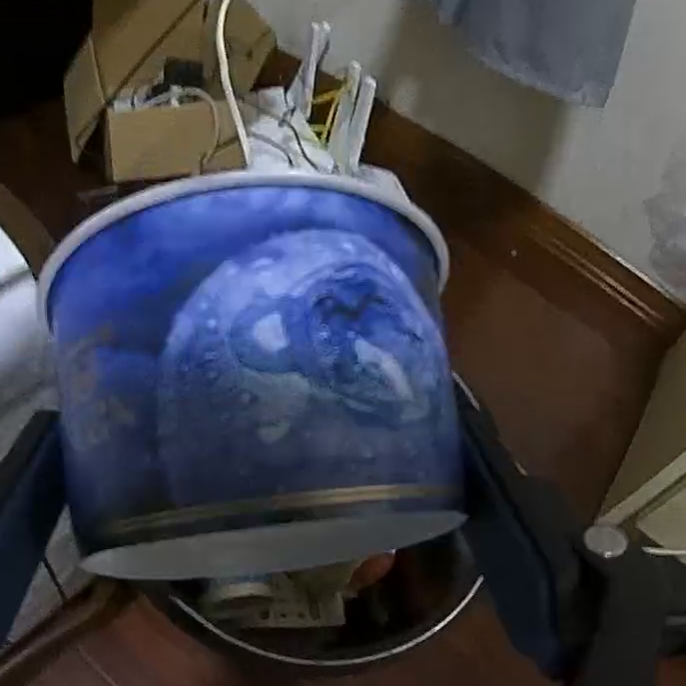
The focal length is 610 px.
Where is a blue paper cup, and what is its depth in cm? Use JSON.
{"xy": [247, 334], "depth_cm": 8.4}
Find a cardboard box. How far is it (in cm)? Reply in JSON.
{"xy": [152, 18], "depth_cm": 94.8}
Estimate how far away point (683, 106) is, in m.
0.61
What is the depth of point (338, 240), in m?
0.09
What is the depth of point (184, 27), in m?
0.98
